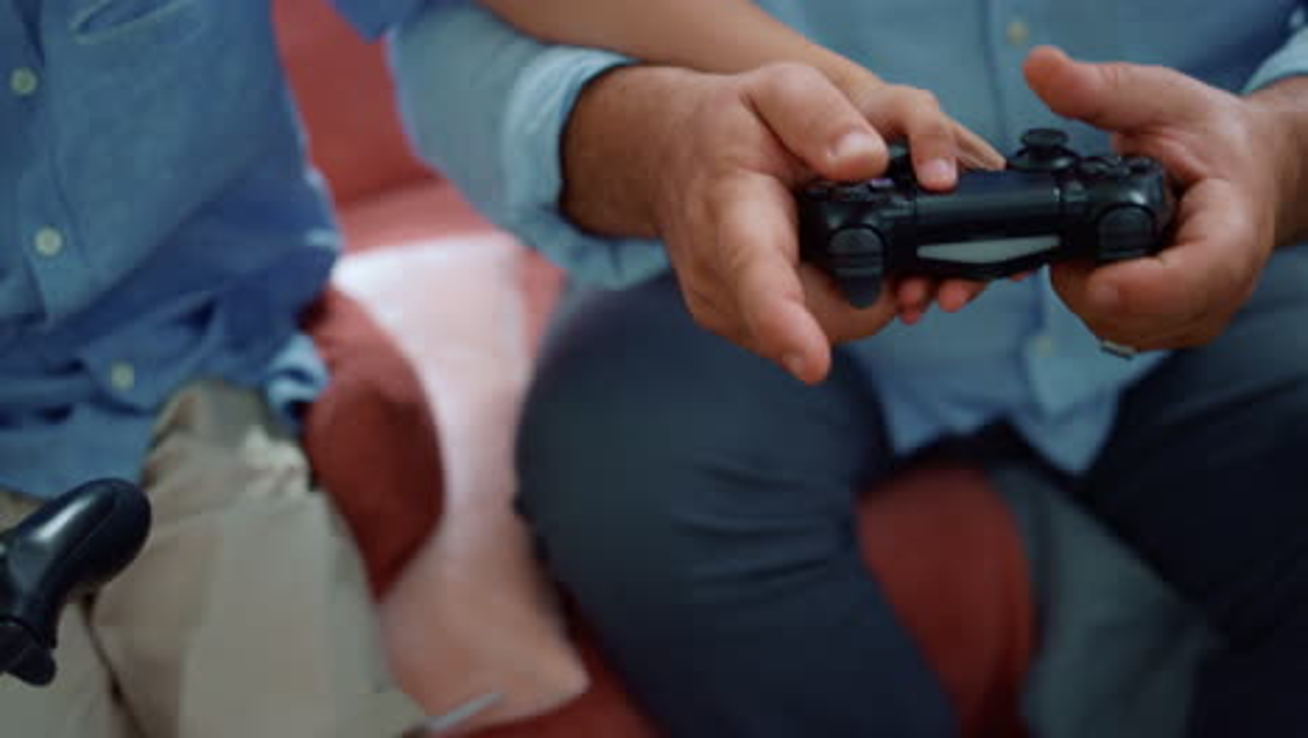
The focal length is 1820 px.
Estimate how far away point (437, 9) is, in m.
0.96
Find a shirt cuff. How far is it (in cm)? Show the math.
Position in the image: (546, 171)
Edges: (532, 62), (593, 283)
Apparent size = √((593 - 532)² + (283 - 62)²) = 229 px
Real size ≈ 10.9 cm
Depth = focal length × real size / apparent size = 1820 × 10.9 / 229 = 86.6 cm
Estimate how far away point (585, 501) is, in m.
0.93
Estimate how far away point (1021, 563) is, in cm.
100.7
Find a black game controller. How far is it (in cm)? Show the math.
Position in the image: (987, 216)
Edges: (800, 239), (1172, 197)
Apparent size = √((1172 - 800)² + (239 - 197)²) = 374 px
Real size ≈ 14.4 cm
Depth = focal length × real size / apparent size = 1820 × 14.4 / 374 = 70.1 cm
